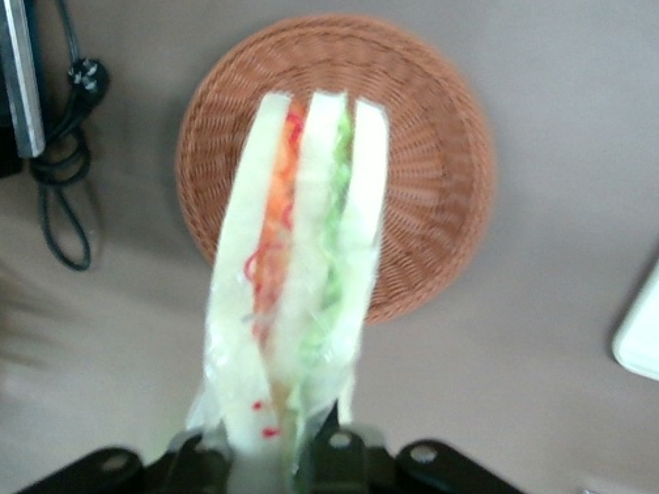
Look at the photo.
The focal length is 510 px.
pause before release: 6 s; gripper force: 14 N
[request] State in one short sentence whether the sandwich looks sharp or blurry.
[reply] The sandwich looks somewhat blurry.
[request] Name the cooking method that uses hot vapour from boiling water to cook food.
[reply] Steaming
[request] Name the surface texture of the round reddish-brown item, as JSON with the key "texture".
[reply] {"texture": "woven"}
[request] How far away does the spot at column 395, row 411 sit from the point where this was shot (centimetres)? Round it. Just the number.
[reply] 60
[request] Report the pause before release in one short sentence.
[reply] The pause before release is 6 s.
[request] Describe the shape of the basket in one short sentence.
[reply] The basket is round.
